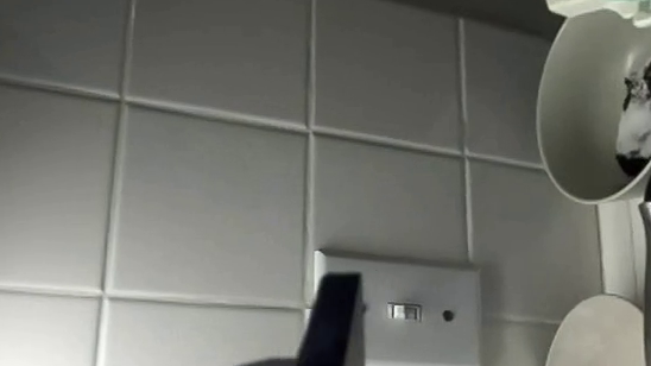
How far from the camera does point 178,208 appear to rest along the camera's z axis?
0.504 m

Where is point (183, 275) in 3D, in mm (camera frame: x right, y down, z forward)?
(-77, 51, 495)

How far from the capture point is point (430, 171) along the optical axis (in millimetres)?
574

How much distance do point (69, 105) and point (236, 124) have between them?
0.093m

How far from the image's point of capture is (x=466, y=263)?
564mm

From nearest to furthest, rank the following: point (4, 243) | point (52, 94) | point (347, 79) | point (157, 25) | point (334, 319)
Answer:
1. point (334, 319)
2. point (4, 243)
3. point (52, 94)
4. point (157, 25)
5. point (347, 79)

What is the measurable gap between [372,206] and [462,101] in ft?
0.355

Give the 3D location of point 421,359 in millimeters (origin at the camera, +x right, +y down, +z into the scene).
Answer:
(59, 108, 528)

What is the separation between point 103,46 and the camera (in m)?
0.517

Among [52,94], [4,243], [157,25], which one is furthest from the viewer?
[157,25]

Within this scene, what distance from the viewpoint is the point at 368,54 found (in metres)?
0.582

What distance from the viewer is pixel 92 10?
1.708 feet

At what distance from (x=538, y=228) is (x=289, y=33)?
0.706 feet

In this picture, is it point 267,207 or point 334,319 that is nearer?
point 334,319

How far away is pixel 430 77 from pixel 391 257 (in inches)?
5.22

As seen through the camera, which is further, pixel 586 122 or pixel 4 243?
pixel 586 122

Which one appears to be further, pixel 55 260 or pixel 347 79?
pixel 347 79

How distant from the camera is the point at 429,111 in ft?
1.926

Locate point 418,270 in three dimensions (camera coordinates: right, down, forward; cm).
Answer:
(5.9, 5.5, 54.4)

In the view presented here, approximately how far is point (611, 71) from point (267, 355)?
1.008ft

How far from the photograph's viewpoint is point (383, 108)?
57.4 cm

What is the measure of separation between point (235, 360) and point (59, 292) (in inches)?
3.87

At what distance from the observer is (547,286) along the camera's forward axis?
0.584 metres
